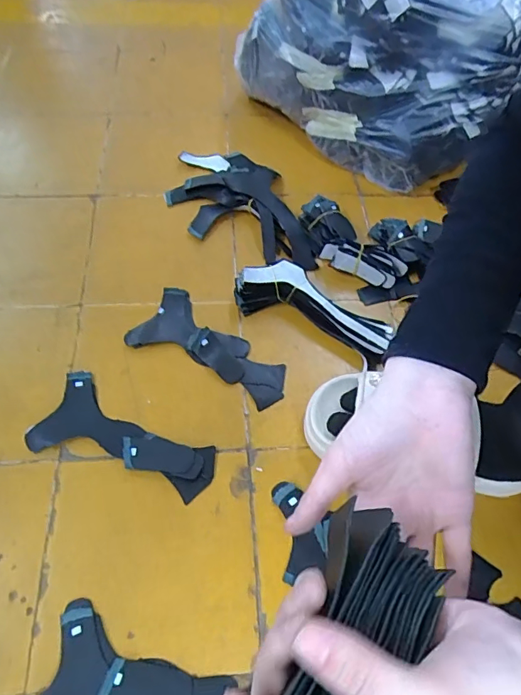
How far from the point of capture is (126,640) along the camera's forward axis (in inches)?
16.33

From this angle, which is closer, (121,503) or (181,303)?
(121,503)

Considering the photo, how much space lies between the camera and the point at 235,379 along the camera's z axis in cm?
55.3

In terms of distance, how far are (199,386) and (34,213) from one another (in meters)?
0.369

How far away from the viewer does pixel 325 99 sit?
0.683m

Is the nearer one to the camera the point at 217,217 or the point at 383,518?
the point at 383,518

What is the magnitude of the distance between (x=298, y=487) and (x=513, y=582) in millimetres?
230

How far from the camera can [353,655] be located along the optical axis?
171 mm

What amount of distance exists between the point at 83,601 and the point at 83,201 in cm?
51.7

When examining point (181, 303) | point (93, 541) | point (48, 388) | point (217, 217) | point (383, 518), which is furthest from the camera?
point (217, 217)

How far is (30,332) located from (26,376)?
63 mm

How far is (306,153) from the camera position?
2.460ft

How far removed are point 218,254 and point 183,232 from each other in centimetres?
6.3

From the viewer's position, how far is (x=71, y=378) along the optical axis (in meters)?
0.535

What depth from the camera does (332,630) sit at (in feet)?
0.579

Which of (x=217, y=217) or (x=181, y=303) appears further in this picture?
(x=217, y=217)

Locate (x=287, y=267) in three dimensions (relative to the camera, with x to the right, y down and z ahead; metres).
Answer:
(0.035, -0.102, 0.600)

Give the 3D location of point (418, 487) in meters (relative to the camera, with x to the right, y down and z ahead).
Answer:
(0.100, 0.088, 0.297)

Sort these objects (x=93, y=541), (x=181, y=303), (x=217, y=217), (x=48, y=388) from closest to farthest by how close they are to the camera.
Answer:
(x=93, y=541)
(x=48, y=388)
(x=181, y=303)
(x=217, y=217)

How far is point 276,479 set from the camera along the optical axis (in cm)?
50.0

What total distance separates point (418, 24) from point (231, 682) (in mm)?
748

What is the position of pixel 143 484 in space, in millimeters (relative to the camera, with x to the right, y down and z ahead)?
(-121, 141, 485)

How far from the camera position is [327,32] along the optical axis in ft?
2.065
